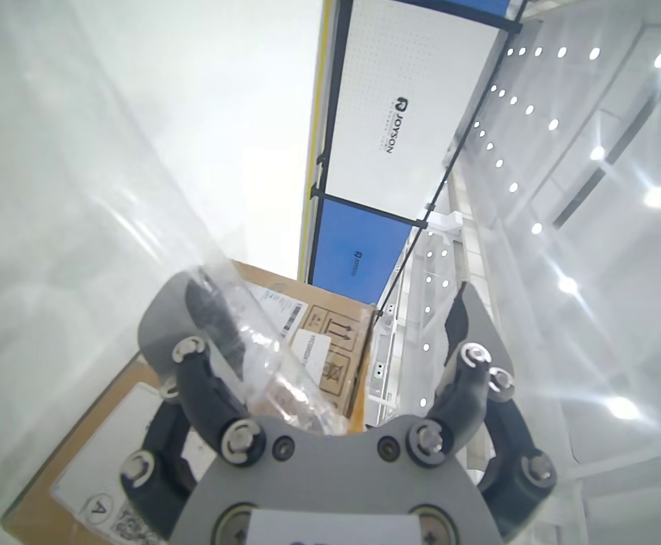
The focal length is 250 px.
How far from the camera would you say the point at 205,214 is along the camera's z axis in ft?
0.658

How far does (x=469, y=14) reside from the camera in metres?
1.353

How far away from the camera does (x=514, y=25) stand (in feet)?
4.347

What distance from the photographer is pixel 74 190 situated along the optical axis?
10.9 cm

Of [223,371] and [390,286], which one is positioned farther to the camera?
[390,286]

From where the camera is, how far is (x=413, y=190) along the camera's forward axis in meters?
2.155

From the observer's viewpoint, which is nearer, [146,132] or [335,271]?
[146,132]

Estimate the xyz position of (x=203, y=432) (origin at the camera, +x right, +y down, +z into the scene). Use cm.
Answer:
(-3.4, 4.3, 6.5)

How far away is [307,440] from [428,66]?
2210 mm

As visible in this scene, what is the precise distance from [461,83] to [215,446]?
223.9cm

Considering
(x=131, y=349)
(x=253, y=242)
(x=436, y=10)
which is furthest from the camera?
(x=436, y=10)

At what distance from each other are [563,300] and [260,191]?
5.759 meters

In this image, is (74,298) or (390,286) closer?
(74,298)

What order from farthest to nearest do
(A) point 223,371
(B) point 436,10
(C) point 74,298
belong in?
(B) point 436,10 → (C) point 74,298 → (A) point 223,371

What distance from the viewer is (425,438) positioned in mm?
59

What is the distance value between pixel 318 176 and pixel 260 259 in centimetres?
225.2

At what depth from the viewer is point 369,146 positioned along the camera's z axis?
2.057 meters

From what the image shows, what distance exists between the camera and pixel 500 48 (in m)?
1.493

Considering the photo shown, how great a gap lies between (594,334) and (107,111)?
18.112ft

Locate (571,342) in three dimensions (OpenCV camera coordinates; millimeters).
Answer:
(4029, 1172, 3833)

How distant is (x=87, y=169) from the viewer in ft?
0.365

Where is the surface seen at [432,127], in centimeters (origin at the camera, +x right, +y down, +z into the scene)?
(76.3, -109.2, 182.3)

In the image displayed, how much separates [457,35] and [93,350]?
2.236 metres
